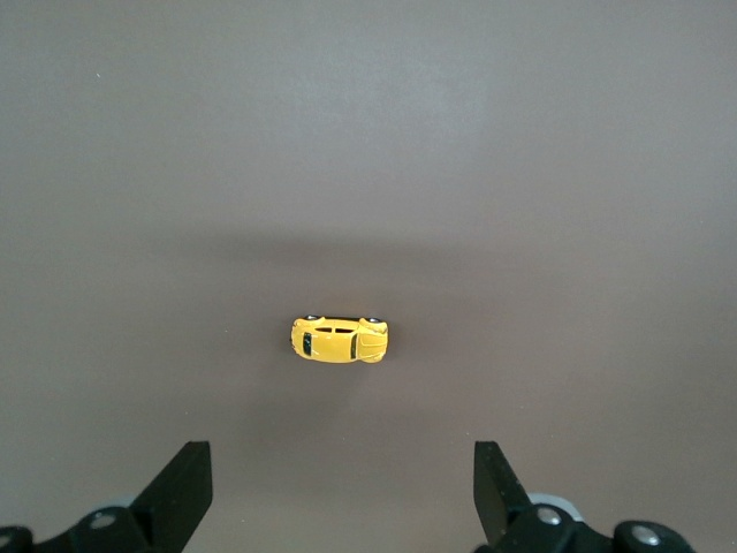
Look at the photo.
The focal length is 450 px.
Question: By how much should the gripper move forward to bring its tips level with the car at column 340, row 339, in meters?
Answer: 0.302 meters

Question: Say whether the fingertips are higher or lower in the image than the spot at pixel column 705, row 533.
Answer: higher

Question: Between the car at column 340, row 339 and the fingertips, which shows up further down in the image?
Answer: the fingertips

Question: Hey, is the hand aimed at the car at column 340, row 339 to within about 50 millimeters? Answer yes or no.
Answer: yes

